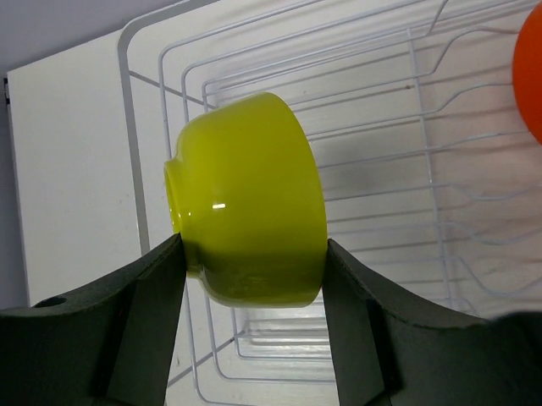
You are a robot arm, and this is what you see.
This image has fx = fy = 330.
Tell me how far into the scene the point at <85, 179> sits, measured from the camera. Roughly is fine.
About 16 inches from the camera.
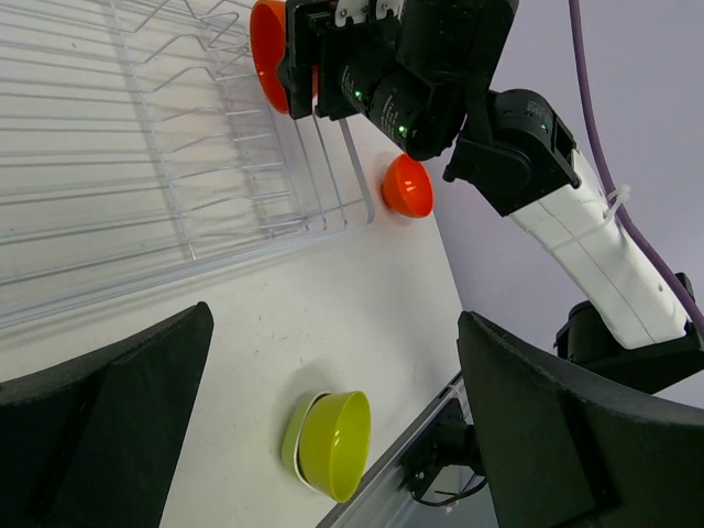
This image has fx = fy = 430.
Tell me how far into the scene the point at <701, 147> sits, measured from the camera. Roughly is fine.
About 25 inches from the camera.
